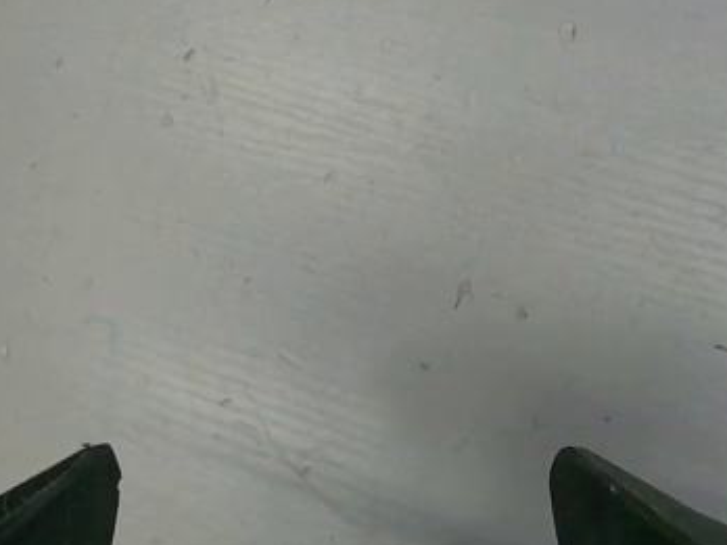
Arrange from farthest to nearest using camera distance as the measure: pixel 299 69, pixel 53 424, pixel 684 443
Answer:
pixel 53 424 > pixel 299 69 > pixel 684 443

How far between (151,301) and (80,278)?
26 millimetres

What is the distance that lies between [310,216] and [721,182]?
98mm

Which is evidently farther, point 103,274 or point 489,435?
point 103,274

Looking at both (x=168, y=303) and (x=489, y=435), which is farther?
(x=168, y=303)

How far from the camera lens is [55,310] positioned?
0.244 meters

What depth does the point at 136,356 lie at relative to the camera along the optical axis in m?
0.234

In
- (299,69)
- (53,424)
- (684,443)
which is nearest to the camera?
(684,443)

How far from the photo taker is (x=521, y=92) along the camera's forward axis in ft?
0.660

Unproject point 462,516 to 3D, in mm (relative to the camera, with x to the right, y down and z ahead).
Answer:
(25, 61, 200)

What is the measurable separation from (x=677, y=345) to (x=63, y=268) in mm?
171

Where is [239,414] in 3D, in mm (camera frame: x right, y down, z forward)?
(-34, 39, 222)

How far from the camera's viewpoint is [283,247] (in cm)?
22.0

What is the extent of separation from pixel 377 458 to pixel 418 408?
0.68 inches

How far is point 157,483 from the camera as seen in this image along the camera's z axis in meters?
0.229

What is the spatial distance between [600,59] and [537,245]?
0.044m

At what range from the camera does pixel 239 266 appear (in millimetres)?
224

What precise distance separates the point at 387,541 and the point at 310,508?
0.023 metres

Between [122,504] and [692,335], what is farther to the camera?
[122,504]

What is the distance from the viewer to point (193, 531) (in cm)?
22.5

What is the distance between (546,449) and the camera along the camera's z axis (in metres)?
0.194

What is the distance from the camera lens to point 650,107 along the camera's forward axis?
0.191 m

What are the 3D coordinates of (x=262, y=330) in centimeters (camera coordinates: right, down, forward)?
(-2.7, 1.6, 22.1)
